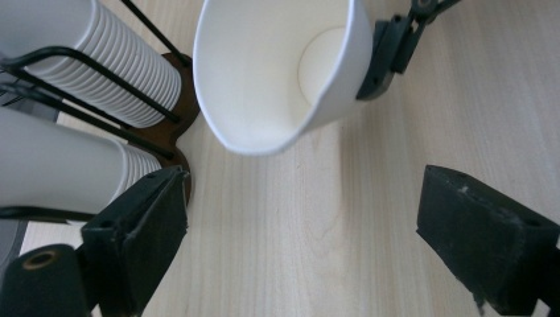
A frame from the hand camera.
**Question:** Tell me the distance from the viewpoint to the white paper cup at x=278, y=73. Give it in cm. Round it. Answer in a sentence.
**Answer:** Relative to the camera, the white paper cup at x=278, y=73 sits at a depth of 16 centimeters.

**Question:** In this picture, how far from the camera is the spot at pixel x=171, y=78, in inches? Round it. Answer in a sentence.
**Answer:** In camera coordinates, the spot at pixel x=171, y=78 has a depth of 11 inches.

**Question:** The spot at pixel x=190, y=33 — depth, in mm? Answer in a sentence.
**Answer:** Measured from the camera, the spot at pixel x=190, y=33 is 322 millimeters away.

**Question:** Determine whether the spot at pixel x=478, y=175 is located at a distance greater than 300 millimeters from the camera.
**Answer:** No.

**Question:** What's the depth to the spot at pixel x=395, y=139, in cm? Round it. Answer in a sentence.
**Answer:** Relative to the camera, the spot at pixel x=395, y=139 sits at a depth of 21 centimeters.

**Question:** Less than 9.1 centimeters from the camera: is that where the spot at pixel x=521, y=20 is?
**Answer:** No.

